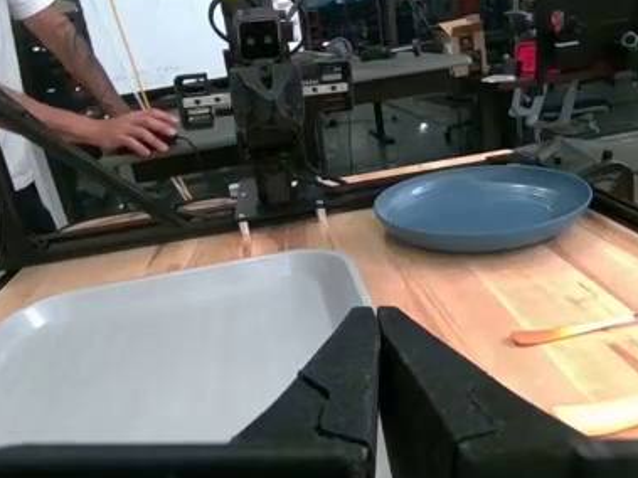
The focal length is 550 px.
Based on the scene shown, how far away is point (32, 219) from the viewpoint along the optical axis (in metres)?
0.800

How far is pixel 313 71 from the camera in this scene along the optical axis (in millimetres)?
578

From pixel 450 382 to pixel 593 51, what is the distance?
252.2 cm

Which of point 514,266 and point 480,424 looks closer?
point 480,424

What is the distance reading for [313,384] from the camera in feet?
0.237

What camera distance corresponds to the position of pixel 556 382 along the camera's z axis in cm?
36.9

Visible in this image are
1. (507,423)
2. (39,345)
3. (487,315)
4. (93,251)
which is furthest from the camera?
(93,251)

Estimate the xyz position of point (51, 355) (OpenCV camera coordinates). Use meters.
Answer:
(-0.247, 0.108, 0.507)

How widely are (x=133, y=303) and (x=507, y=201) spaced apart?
45.9 centimetres

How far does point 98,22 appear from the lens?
9.202ft

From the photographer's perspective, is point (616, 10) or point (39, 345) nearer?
point (39, 345)

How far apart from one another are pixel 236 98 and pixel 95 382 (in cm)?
29.9

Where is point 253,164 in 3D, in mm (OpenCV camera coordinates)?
(-88, -101, 742)

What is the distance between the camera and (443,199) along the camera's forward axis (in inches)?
27.94

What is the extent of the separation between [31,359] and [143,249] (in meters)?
0.264

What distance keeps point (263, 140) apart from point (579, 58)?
195.7 cm

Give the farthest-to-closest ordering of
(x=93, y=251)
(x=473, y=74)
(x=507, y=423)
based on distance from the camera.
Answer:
1. (x=473, y=74)
2. (x=93, y=251)
3. (x=507, y=423)

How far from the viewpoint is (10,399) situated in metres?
0.449

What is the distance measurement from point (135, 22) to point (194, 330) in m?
2.675

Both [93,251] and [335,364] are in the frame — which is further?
[93,251]

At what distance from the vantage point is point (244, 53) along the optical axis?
57.9 cm

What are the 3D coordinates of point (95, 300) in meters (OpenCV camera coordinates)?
(-0.236, 0.065, 0.580)

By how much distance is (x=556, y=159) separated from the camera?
29.37 inches
